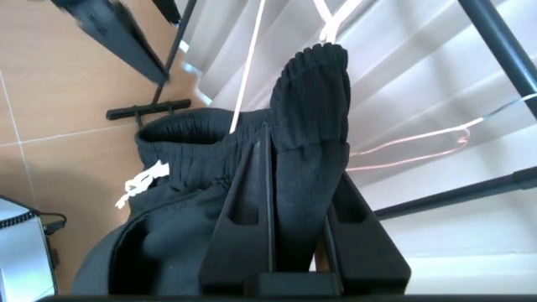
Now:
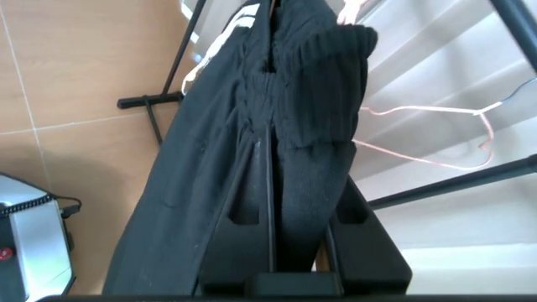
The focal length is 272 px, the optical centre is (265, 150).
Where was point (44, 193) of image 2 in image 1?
[27, 210]
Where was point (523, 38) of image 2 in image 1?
[504, 50]
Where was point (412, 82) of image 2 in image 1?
[400, 91]
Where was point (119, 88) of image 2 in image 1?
[108, 99]
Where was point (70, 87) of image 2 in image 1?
[57, 99]
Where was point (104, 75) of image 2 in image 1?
[92, 86]
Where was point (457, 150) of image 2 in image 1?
[447, 160]
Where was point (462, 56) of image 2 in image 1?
[449, 65]
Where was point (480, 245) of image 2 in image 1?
[473, 256]
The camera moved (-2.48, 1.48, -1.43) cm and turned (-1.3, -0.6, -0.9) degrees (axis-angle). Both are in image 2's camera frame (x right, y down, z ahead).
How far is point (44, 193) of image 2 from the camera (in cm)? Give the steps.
Match in image 1: (27, 210)
Lens distortion: small
Without the rotation = (27, 210) rotated by (1.3, 0.6, 0.9) degrees = (32, 199)
Disparity in x = 32 - 44 = -12 px
Pixels from centre = 32 - 265 = -233 px
Depth = (focal length · move right - pixels from centre · move ahead) / disparity = (272 · (-2.48) - (-233) · (-1.43)) / (-12) = (-674.56 - 333.19) / (-12) = -1007.75 / (-12) = 84.0 cm
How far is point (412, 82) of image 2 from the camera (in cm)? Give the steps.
Match in image 1: (400, 91)
Lens distortion: small
Without the rotation = (400, 91) rotated by (1.3, 0.6, 0.9) degrees = (405, 86)
Disparity in x = 405 - 412 = -7 px, too small to triangulate
Depth ≈ 68.0 cm
